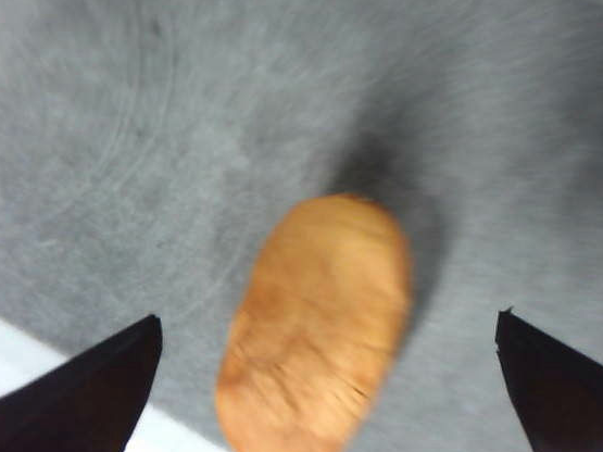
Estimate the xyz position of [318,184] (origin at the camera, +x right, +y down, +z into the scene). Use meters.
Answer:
(0.006, -0.015, 0.180)

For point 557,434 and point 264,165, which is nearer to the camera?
point 557,434

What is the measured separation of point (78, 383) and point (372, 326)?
0.07 metres

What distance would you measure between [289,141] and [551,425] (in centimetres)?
12.2

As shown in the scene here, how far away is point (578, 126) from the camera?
15.6cm

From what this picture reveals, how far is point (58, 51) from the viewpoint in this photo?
0.639 feet

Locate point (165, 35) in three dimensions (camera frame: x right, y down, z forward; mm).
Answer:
(-50, -71, 183)

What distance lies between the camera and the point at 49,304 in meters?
0.22

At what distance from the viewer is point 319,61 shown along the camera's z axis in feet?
0.56

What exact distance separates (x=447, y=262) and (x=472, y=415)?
0.06 metres

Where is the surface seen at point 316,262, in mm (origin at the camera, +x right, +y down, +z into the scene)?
(4, 10, 138)

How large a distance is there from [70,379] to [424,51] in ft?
0.46

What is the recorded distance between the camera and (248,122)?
182 mm

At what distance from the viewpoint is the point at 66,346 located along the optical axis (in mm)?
219

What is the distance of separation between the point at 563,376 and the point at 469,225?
0.09 meters

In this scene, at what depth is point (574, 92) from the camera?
0.15 metres

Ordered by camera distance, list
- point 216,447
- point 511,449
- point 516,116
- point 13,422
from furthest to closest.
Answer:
point 216,447
point 511,449
point 516,116
point 13,422

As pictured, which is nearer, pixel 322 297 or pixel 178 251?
pixel 322 297

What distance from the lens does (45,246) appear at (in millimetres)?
212

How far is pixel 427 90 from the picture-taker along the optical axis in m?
0.17

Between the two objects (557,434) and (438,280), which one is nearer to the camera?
(557,434)

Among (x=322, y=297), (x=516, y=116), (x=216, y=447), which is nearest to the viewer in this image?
(x=322, y=297)

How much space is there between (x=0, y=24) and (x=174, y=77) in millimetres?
77
